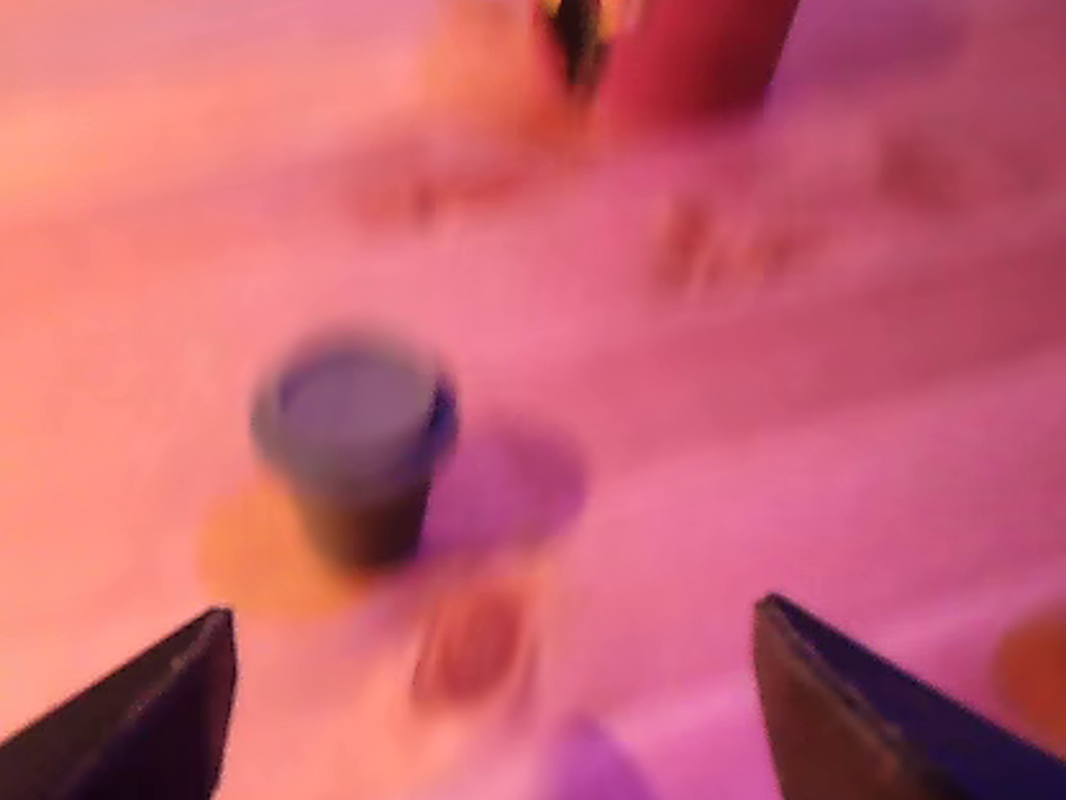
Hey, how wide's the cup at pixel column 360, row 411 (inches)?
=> Roughly 1.3 inches.
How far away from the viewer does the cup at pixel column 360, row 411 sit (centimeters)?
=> 19.7 centimeters, roughly.
